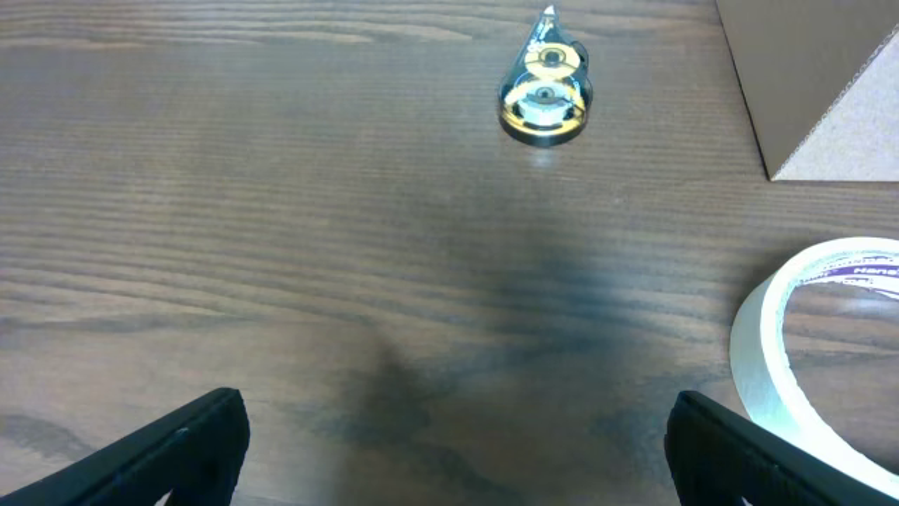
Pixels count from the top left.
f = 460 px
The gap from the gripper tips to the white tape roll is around 6.7 inches.
